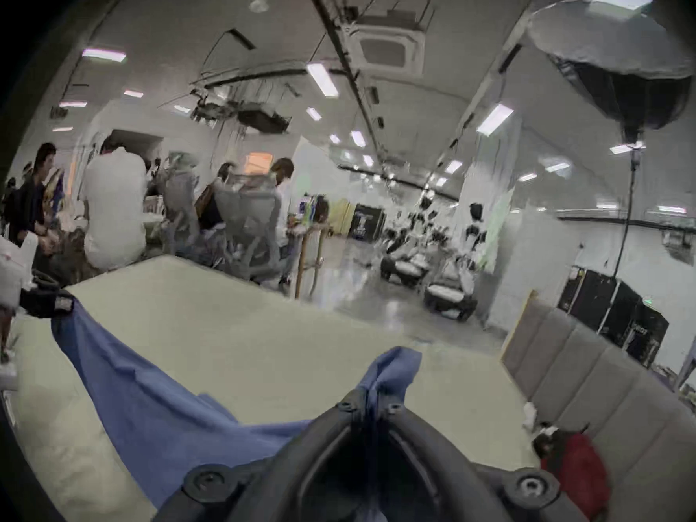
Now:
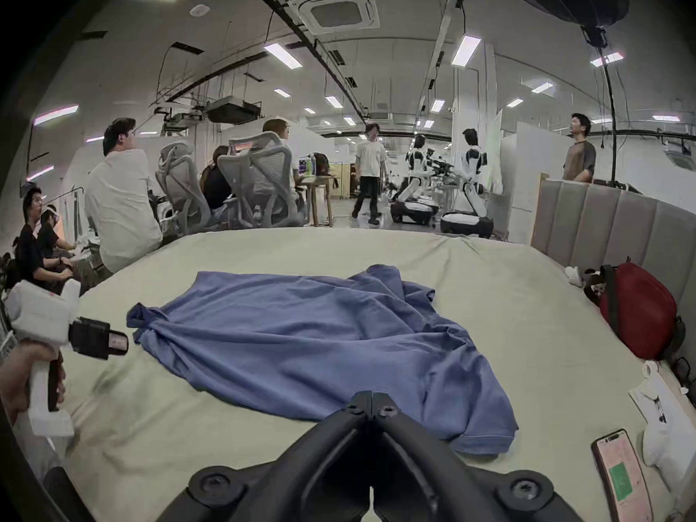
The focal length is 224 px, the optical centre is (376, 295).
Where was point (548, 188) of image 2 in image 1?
[535, 308]
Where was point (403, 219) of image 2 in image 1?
[391, 277]
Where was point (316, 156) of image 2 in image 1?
[318, 200]
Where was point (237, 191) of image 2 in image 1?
[227, 222]
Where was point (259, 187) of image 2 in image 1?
[250, 223]
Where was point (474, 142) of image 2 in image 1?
[478, 217]
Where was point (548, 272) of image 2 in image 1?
[504, 409]
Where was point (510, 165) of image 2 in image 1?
[508, 245]
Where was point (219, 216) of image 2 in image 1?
[208, 238]
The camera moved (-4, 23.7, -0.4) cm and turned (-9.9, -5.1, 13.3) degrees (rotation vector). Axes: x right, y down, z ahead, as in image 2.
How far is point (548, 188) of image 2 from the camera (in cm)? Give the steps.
Same point in image 1: (535, 308)
Lens distortion: too large to triangulate
Estimated depth ~ 72.6 cm
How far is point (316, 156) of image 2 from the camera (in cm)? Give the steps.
Same point in image 1: (318, 200)
Lens distortion: too large to triangulate
Estimated depth ~ 179.8 cm
